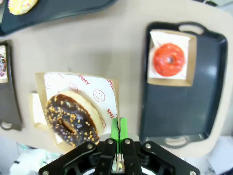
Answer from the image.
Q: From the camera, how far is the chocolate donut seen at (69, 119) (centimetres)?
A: 15.4 cm
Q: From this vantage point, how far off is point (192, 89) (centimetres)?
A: 37.6 cm
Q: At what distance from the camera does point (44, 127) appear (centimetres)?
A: 45.5 cm
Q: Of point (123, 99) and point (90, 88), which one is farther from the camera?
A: point (123, 99)
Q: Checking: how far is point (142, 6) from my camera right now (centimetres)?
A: 32.5 cm
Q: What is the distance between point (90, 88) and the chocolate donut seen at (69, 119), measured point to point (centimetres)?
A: 4.7 cm
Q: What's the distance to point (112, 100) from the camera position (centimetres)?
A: 15.2 cm
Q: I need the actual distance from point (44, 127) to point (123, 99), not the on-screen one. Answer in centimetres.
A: 33.1 cm
